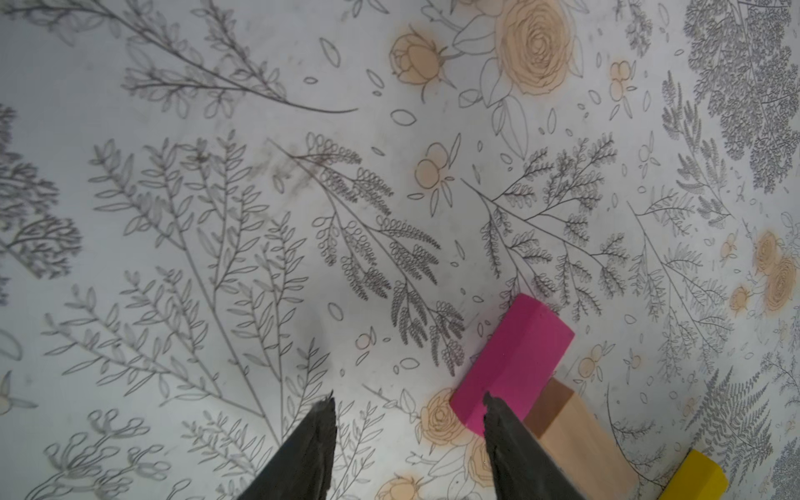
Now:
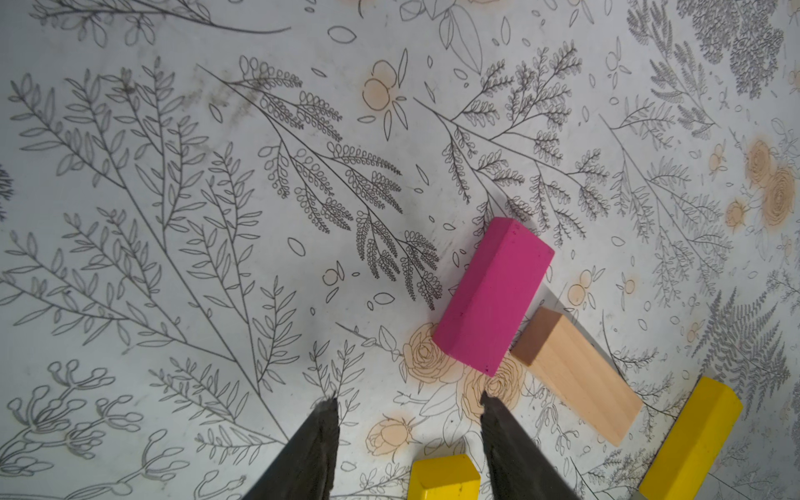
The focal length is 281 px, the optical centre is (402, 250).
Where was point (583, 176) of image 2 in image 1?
[605, 257]
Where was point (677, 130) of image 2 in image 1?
[696, 219]
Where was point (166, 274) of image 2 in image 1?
[212, 332]
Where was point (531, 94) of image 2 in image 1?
[568, 180]
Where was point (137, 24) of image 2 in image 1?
[218, 99]
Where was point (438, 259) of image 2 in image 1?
[464, 329]
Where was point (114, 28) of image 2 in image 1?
[197, 101]
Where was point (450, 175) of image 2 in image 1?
[485, 251]
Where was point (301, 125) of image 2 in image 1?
[355, 199]
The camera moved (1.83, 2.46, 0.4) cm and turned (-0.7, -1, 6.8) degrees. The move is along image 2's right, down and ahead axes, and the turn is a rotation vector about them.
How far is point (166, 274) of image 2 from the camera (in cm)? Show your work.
In image 1: (212, 332)
Lens distortion: small
With the camera's turn undone = (212, 332) rotated by (0.7, 1, -6.8) degrees = (230, 349)
Parallax in y = 349 − 274 = 75 px
Pixels from centre = 349 − 250 = 99 px
Depth = (focal length × move down − pixels from centre × move ahead) / parallax = (281 × 2.46 − 99 × 0.4) / 75 = (691.26 − 39.6) / 75 = 651.66 / 75 = 8.7 cm
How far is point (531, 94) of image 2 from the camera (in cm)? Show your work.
In image 1: (568, 180)
Lens distortion: small, but non-square pixels can throw off triangulation
Depth ≈ 12.9 cm
